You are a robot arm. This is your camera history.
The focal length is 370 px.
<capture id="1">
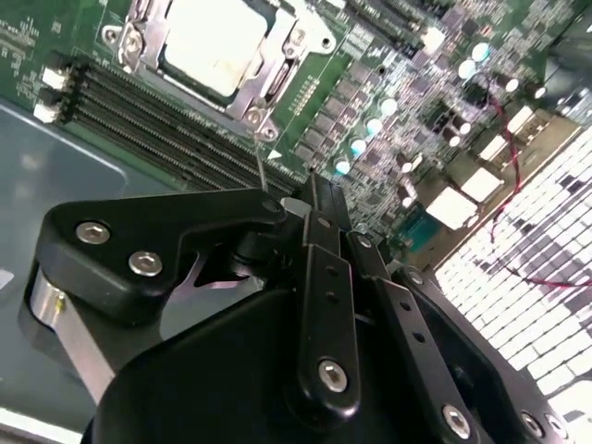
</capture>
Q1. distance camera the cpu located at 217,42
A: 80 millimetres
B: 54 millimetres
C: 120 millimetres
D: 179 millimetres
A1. D

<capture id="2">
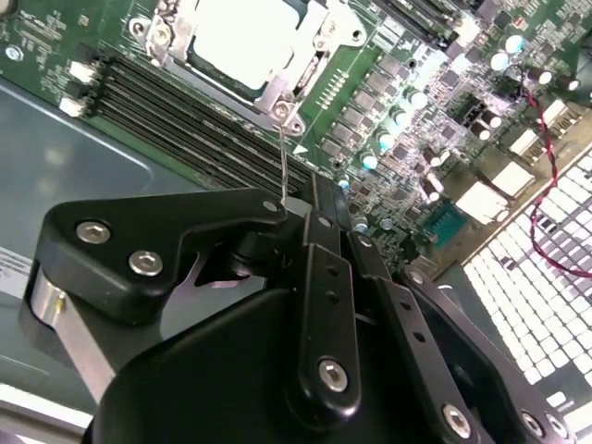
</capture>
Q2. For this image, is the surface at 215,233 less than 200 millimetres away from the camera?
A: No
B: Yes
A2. B

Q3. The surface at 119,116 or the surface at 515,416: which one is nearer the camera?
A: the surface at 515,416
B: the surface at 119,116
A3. A

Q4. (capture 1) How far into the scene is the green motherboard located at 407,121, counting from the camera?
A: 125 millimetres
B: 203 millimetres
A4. B

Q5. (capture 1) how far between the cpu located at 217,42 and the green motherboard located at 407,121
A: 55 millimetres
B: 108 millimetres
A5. B

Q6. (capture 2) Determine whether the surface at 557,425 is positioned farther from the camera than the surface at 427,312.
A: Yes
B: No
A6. B

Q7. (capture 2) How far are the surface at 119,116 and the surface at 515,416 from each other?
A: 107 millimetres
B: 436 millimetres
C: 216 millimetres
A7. C

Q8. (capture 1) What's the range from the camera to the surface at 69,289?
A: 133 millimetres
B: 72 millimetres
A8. B

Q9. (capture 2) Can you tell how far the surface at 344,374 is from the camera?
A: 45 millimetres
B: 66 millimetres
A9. B

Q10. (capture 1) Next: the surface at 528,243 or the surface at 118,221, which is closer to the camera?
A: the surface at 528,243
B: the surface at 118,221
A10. B

